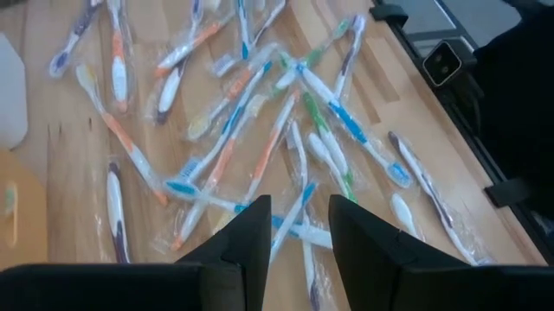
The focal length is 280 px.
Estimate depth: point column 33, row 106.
279 mm.

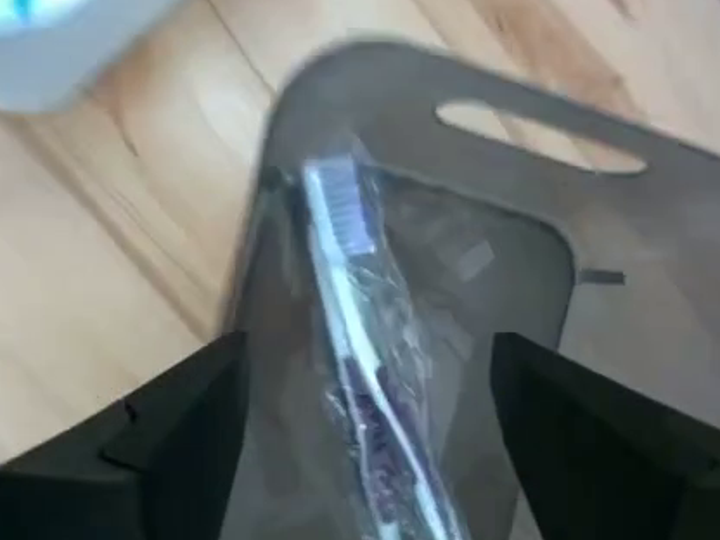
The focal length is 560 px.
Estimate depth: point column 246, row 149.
186 mm.

